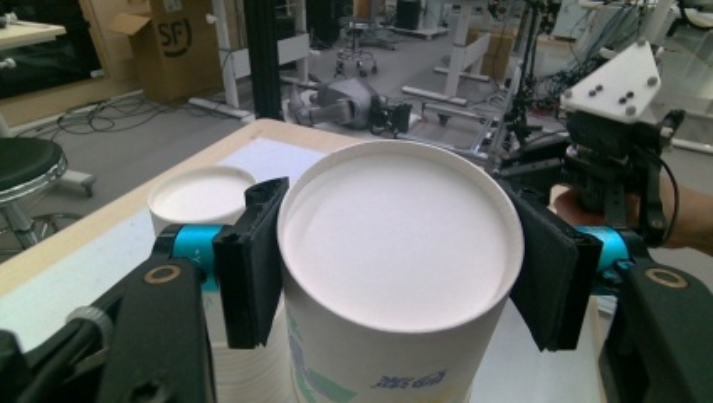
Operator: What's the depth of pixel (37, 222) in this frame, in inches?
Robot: 44.8 in
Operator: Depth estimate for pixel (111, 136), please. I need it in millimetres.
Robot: 1962 mm
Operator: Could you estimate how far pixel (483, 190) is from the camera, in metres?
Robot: 0.098 m
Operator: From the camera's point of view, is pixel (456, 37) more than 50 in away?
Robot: yes
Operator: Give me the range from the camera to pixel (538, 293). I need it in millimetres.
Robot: 84 mm
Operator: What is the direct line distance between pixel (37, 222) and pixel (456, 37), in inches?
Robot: 94.8 in
